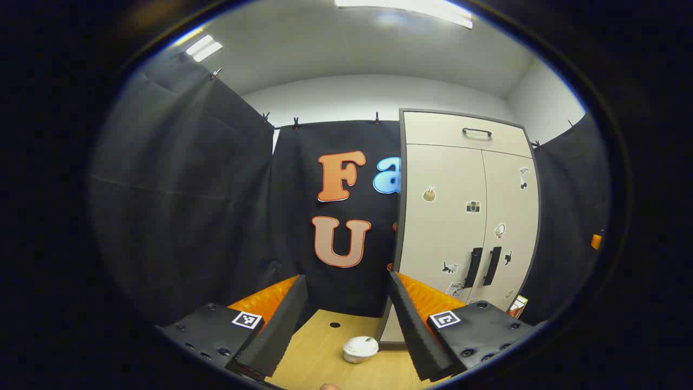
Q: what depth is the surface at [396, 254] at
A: roughly 0.468 m
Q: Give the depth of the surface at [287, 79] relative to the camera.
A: roughly 1.998 m
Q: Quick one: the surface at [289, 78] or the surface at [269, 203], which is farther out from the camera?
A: the surface at [289, 78]
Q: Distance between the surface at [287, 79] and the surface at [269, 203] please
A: roughly 2.392 m
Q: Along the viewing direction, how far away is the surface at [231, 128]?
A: roughly 0.653 m
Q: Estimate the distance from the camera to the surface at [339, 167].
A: roughly 1.030 m
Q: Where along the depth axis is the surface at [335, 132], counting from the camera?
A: roughly 1.081 m
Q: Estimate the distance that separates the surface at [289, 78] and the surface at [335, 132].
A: roughly 1.985 m
